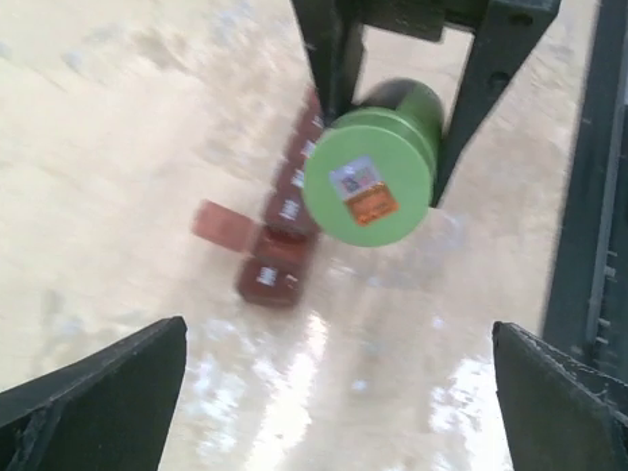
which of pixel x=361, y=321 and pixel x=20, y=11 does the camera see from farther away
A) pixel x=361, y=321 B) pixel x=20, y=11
B
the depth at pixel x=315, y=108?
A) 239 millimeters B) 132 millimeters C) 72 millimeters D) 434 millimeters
D
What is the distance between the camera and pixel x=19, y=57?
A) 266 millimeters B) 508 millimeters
B
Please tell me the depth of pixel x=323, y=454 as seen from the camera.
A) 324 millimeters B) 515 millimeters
A
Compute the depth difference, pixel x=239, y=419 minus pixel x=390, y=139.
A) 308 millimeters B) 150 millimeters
B
